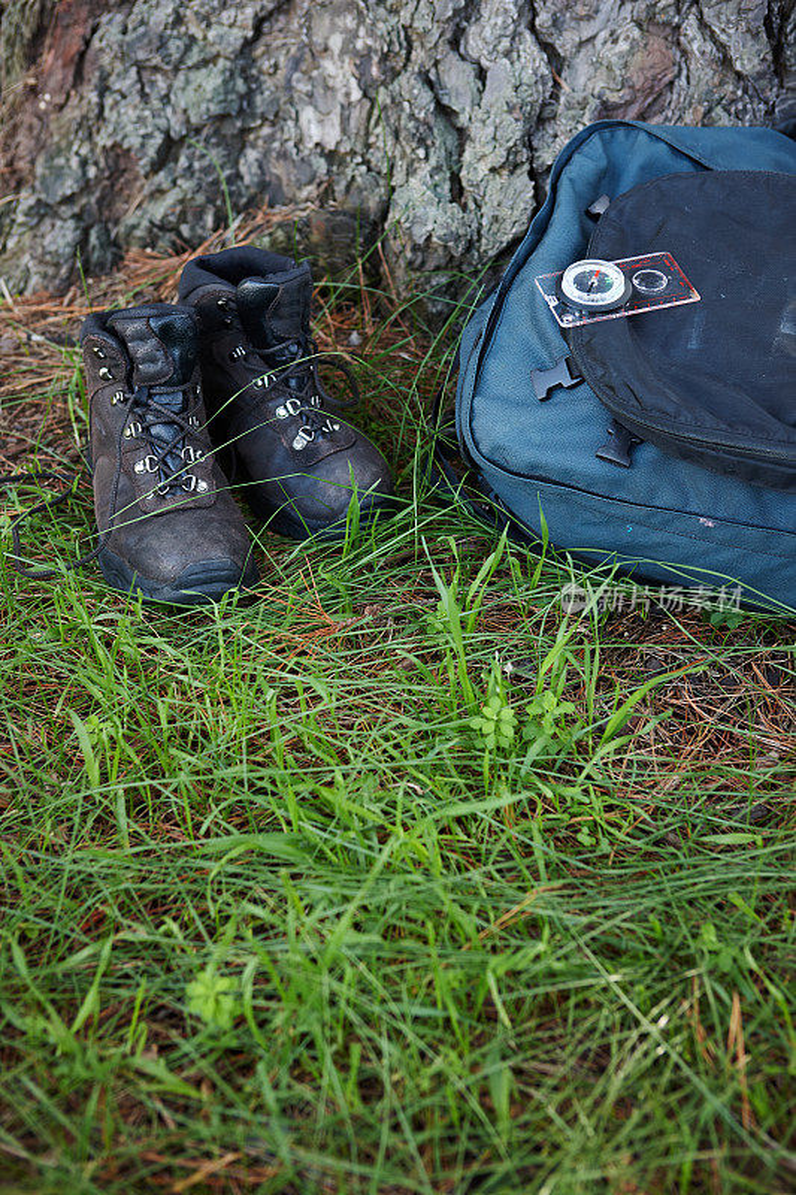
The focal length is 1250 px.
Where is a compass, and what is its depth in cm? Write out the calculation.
Position in the image: (593, 286)
Edge pixels: (557, 283), (632, 289)
Span in the image = sqrt((632 - 557)^2 + (289 - 283)^2) = 75 px
Actual span ≈ 5.7 cm
Depth = focal length * actual span / span in the image = 1250 * 5.7 / 75 = 95.0 cm
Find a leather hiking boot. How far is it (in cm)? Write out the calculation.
Position in the image: (159, 462)
Edge pixels: (129, 309), (188, 602)
Span in the image = sqrt((188 - 129)^2 + (602 - 309)^2) = 299 px
Actual span ≈ 23.2 cm
Depth = focal length * actual span / span in the image = 1250 * 23.2 / 299 = 97.0 cm
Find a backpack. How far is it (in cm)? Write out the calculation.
Position in the image: (648, 381)
Edge pixels: (639, 578), (662, 126)
Span in the image = sqrt((662 - 639)^2 + (578 - 126)^2) = 453 px
Actual span ≈ 33.9 cm
Depth = focal length * actual span / span in the image = 1250 * 33.9 / 453 = 93.5 cm
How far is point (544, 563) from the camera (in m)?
0.968
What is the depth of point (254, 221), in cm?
121.0
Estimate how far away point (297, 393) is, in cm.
102.0
